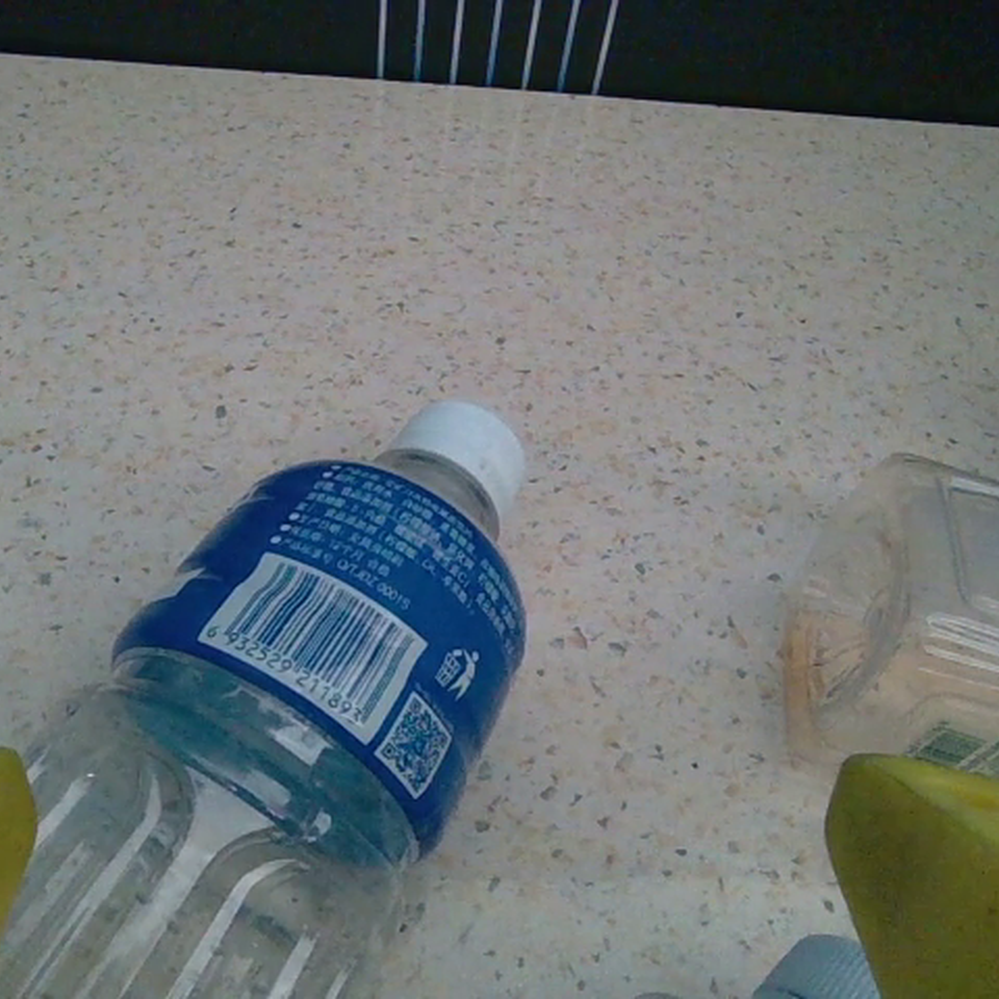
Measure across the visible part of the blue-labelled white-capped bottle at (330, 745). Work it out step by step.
True span: about 5.9 cm
Endpoints: (115, 647), (454, 802)
Span in pixels = sqrt((454 - 115)^2 + (802 - 647)^2) = 373 px
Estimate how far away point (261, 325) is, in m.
0.27
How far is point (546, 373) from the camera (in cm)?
26.0
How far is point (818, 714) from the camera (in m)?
0.17
